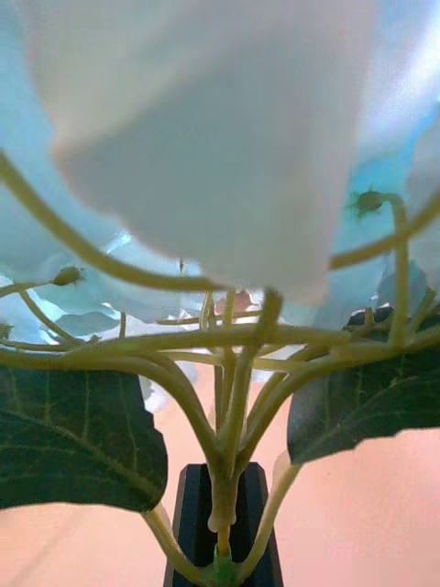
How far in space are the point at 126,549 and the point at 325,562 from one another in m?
0.135

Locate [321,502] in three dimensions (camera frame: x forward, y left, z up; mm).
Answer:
(240, -71, -139)

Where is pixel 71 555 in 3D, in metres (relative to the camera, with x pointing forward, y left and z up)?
(0.255, 0.103, -0.186)

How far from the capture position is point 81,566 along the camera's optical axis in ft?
0.820

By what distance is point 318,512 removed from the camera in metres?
0.238

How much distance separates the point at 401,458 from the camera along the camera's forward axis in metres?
0.242

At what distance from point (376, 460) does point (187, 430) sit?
0.447 feet

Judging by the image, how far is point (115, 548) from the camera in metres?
0.251

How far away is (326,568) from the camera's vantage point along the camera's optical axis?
0.223 metres

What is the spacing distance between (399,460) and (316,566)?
86mm

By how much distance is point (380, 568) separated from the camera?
0.218 meters

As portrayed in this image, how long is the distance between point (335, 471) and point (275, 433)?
0.155ft

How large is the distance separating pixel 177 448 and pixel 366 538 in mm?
139

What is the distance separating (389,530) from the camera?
22.6 centimetres

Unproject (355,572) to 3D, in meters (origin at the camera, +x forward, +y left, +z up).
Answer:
(0.220, -0.086, -0.172)

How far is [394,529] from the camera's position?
0.226 metres

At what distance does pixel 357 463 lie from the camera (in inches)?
9.68
